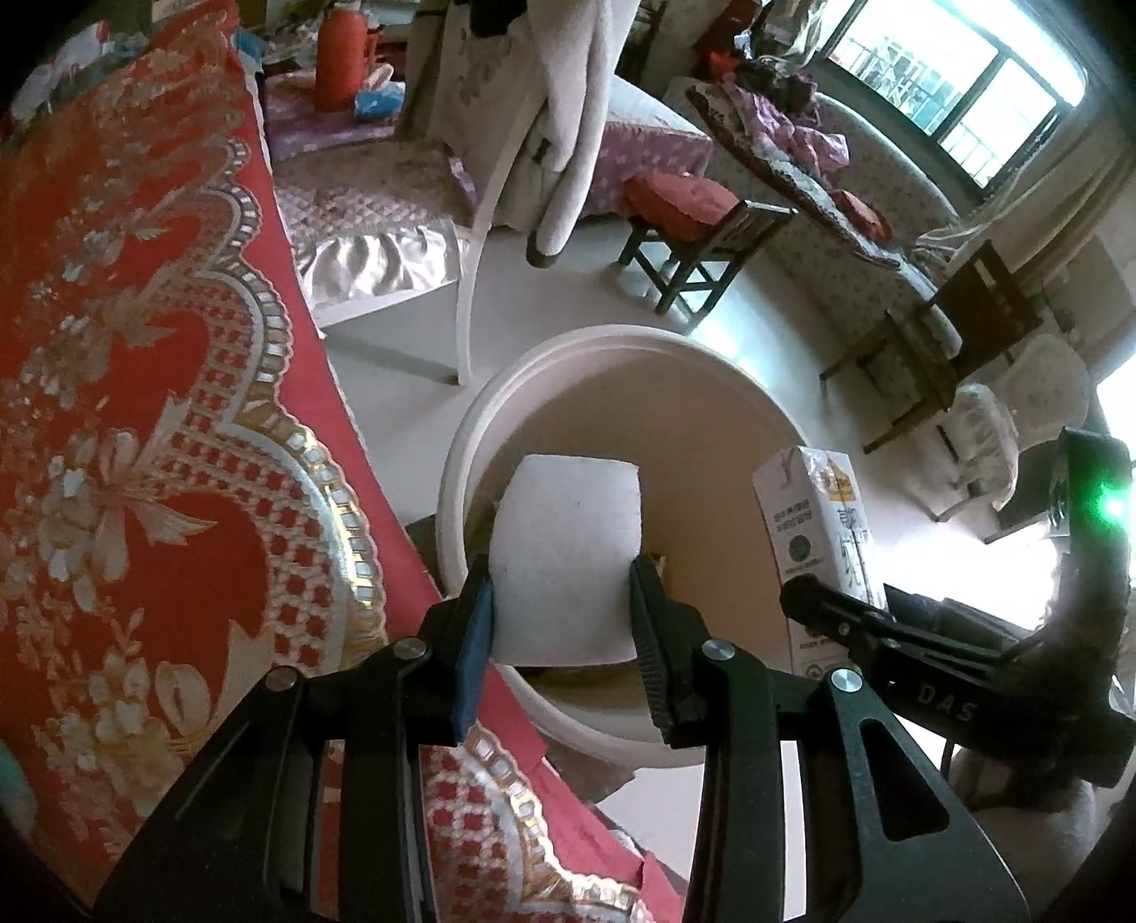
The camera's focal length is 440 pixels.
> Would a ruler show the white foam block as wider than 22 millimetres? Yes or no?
yes
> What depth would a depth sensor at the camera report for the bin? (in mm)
200
